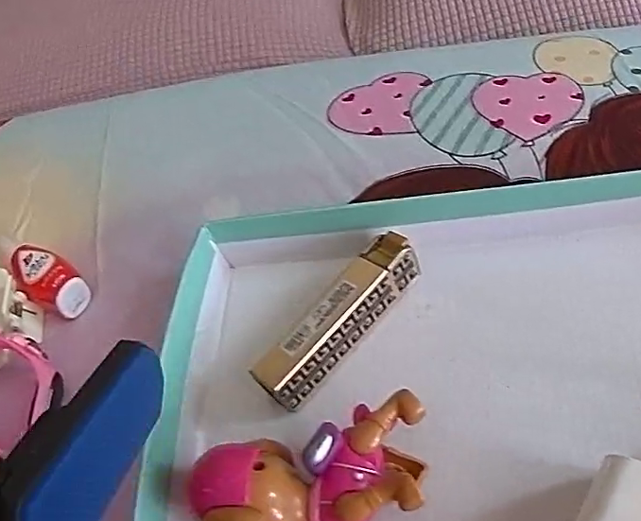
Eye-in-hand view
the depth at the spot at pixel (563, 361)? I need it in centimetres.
20.2
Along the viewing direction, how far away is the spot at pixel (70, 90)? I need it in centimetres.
44.2
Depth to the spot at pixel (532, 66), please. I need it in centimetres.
31.6
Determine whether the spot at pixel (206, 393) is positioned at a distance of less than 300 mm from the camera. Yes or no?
yes
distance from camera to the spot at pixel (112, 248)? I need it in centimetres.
29.7
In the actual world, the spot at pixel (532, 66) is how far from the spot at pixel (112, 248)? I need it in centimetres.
26.1
